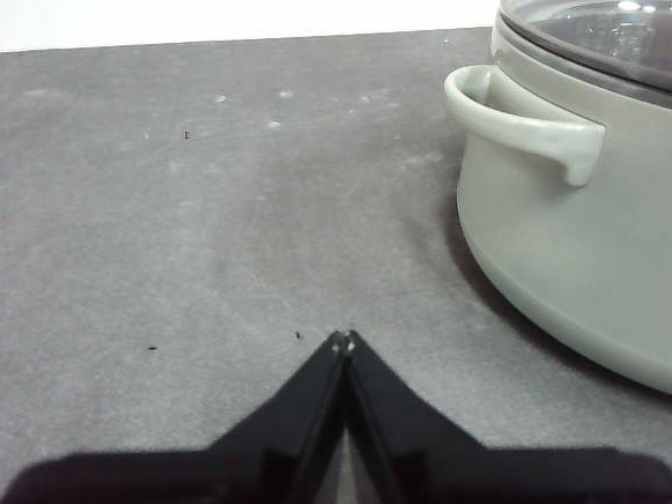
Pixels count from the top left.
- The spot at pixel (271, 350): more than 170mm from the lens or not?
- yes
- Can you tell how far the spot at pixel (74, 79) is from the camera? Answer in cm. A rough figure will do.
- 57cm
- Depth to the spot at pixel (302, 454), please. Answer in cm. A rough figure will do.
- 8cm
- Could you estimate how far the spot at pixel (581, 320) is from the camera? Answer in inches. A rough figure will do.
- 9in
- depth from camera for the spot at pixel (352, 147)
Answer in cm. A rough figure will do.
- 44cm
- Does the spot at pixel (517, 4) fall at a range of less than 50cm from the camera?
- yes
